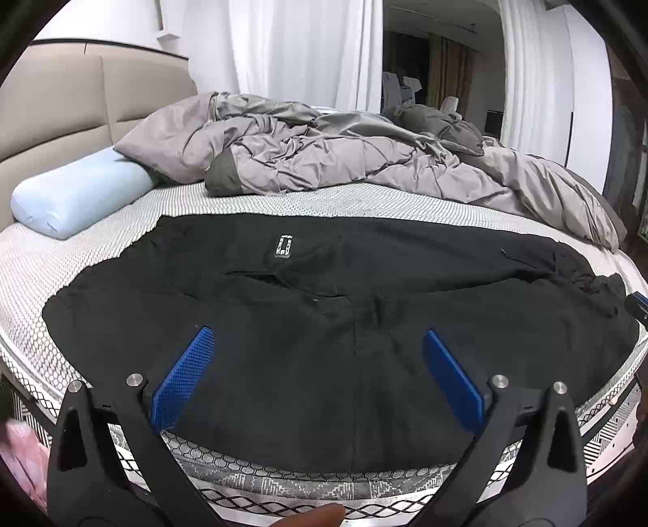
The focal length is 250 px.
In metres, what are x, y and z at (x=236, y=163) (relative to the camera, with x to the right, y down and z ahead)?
(-0.226, -0.260, 0.644)

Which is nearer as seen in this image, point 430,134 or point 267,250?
point 267,250

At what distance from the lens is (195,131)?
0.76 meters

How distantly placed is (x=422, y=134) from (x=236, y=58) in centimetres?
158.9

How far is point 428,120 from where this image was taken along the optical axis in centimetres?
79.8

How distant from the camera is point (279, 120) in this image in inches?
32.61

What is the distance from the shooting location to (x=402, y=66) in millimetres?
3142

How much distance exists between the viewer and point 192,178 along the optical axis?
742 millimetres

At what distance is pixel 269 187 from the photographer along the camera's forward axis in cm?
65.5

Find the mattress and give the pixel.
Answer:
(365, 206)

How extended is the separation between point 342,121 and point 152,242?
75.9 cm

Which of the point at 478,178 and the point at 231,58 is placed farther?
the point at 231,58

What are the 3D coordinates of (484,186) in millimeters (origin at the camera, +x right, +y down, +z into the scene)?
(539, -226, 649)

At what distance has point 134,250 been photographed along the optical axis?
332mm

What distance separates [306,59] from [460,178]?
161.3cm

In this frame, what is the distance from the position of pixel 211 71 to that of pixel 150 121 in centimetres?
129.4

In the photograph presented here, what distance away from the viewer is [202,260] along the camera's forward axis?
0.33 meters
